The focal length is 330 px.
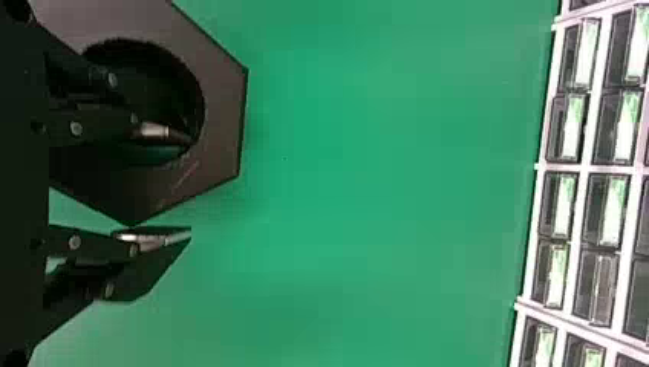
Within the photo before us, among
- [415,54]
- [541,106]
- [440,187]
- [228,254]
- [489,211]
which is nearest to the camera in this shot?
[228,254]

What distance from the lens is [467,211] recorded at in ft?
1.089

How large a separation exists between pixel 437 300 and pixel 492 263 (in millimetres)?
90

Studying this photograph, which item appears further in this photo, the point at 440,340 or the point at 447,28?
the point at 440,340

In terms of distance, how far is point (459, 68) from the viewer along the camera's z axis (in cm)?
30.6

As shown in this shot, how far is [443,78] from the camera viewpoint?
0.973 ft

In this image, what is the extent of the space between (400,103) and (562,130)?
0.705 ft

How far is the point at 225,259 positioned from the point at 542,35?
1.350ft

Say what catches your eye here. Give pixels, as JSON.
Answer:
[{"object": "nut", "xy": [222, 130]}]

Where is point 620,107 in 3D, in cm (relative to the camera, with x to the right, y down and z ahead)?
(29.0, -7.7, 32.1)

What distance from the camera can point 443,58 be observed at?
295mm

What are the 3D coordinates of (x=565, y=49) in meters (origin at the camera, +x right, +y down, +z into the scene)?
(0.267, -0.153, 0.365)

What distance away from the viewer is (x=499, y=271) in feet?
1.220

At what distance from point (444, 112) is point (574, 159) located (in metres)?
0.170

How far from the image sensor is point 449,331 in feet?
1.102

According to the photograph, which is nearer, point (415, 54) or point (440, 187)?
point (415, 54)

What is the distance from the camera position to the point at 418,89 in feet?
0.935

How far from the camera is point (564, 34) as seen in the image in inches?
14.43
